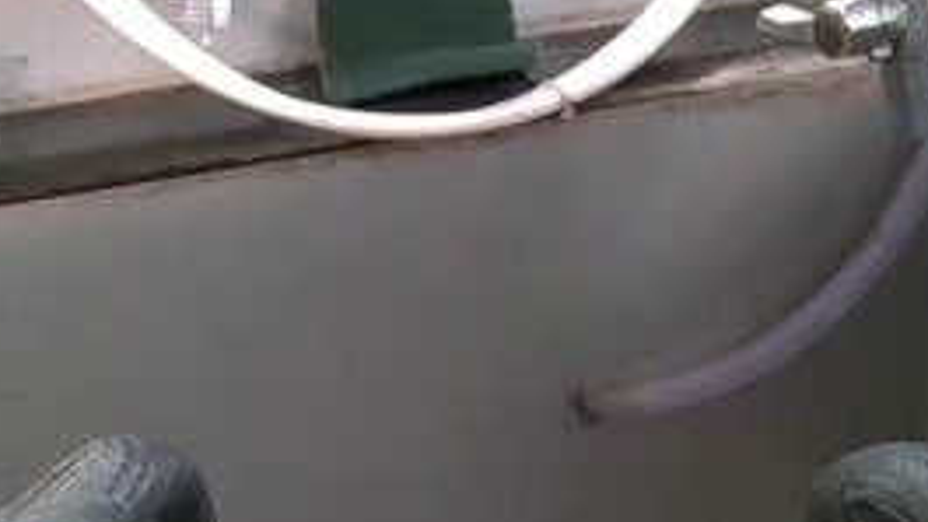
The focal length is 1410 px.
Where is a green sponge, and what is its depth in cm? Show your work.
Location: (407, 19)
Edges: (320, 25), (512, 9)
Size in pixels = sqrt((512 - 320)^2 + (25 - 9)^2) = 193 px
Real size ≈ 6.1 cm
Depth = focal length * real size / size in pixels = 1410 * 6.1 / 193 = 44.6 cm
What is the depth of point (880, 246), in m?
0.455
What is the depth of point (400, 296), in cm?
42.5
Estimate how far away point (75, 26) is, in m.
0.431
